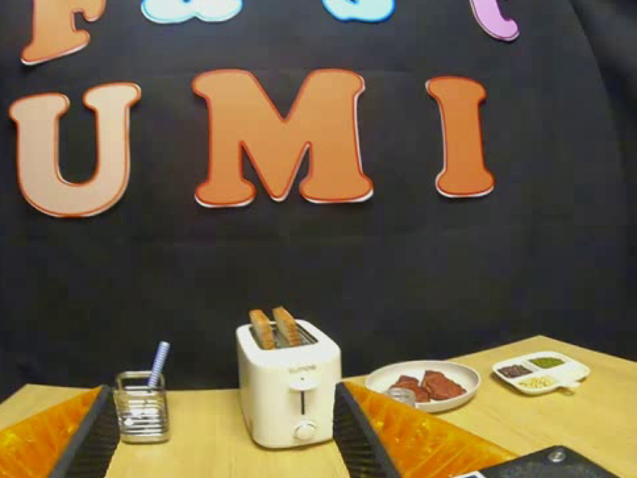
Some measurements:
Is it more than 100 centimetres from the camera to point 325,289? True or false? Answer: False
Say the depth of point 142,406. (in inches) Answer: About 20.7 inches
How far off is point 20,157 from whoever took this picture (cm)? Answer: About 72.4 centimetres
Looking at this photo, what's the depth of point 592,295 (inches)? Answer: About 41.1 inches
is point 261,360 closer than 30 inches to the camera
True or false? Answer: True
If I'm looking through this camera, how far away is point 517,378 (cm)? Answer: About 67.0 centimetres
